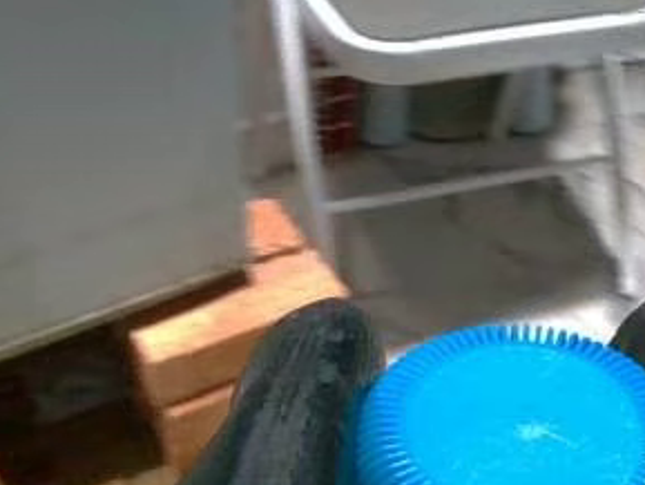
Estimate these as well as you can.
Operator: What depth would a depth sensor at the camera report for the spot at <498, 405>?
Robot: ~3.0 in
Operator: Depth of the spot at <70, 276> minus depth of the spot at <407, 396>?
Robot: ~28.5 in
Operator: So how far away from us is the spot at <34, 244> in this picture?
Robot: ~30.3 in
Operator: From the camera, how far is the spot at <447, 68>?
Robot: ~34.7 in
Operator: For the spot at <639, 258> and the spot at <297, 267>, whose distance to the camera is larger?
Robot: The spot at <639, 258>
